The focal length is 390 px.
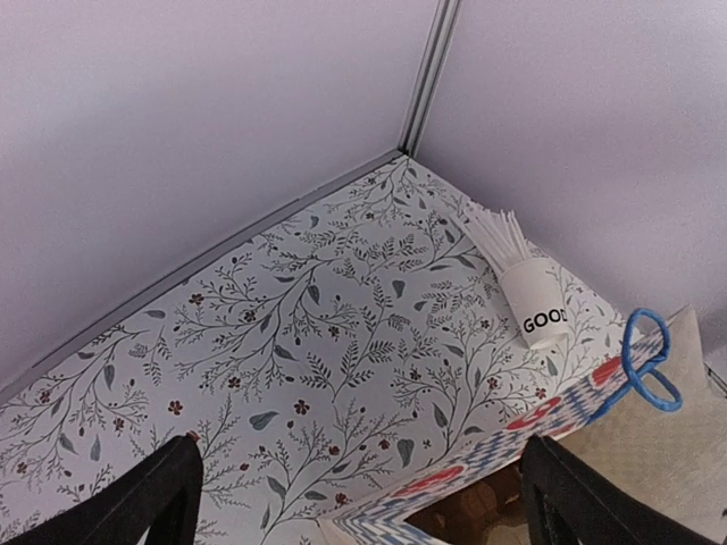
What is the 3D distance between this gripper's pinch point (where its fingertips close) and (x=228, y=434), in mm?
335

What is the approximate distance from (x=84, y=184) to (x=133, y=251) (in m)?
0.122

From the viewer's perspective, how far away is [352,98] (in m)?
0.573

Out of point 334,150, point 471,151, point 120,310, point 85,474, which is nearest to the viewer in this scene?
point 85,474

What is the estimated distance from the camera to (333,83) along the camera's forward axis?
1.693ft

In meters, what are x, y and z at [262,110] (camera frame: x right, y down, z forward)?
(-0.122, -0.197, 0.451)

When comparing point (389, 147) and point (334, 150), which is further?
point (389, 147)

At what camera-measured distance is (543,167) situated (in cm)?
62.8

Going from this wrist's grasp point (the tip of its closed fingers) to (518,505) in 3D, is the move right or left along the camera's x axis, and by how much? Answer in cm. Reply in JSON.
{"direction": "right", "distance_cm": 17.1}

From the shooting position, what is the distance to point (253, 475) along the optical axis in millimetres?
349

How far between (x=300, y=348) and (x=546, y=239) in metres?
0.518

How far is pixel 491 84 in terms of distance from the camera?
615 mm

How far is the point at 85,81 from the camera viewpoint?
0.832 ft

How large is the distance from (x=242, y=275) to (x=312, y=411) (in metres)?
0.206

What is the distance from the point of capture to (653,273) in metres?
0.563

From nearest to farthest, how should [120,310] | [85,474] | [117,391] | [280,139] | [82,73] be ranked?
1. [82,73]
2. [85,474]
3. [117,391]
4. [120,310]
5. [280,139]

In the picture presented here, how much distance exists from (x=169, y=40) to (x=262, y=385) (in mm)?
375

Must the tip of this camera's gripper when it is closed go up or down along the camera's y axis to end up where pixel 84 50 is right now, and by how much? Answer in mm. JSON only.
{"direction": "up", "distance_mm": 235}

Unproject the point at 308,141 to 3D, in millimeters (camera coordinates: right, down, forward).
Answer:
(-78, -190, 561)

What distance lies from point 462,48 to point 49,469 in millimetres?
874

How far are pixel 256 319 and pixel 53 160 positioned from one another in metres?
0.297

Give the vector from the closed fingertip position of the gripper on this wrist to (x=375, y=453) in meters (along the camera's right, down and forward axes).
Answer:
(0.016, 0.151, 0.294)

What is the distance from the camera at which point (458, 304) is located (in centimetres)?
53.7

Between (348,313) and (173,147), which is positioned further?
(348,313)

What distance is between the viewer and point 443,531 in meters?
0.324

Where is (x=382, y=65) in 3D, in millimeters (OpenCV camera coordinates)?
(36, -327, 570)

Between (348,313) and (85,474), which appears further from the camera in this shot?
(348,313)
